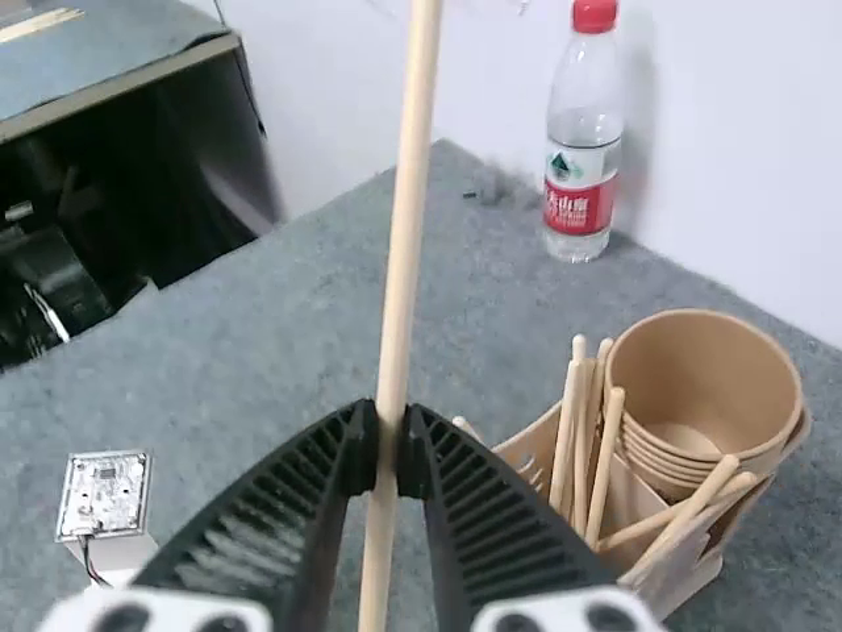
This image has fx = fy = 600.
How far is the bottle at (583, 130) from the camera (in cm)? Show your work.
True span ~ 5.7 cm
Edges: (548, 129), (621, 132)
Span in the image = sqrt((621 - 548)**2 + (132 - 129)**2) = 73 px
Distance = focal length * true span / span in the image = 600 * 5.7 / 73 = 46.8 cm
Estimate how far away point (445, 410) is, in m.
0.47
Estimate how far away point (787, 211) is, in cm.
43.8
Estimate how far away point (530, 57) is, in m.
0.56
